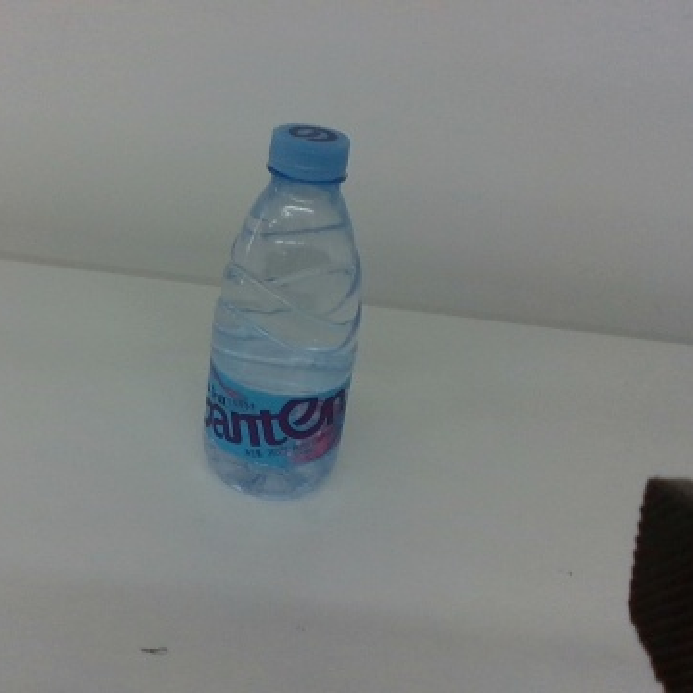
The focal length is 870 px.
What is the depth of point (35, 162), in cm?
62.1
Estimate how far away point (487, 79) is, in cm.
58.6
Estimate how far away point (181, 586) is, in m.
0.354
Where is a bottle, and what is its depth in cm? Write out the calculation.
Pixel: (287, 316)
Edges: (265, 497), (309, 126)
Size in the image = √((309 − 265)² + (497 − 126)²) = 374 px
Physical size ≈ 16.1 cm
Distance = focal length × physical size / size in the image = 870 × 16.1 / 374 = 37.5 cm
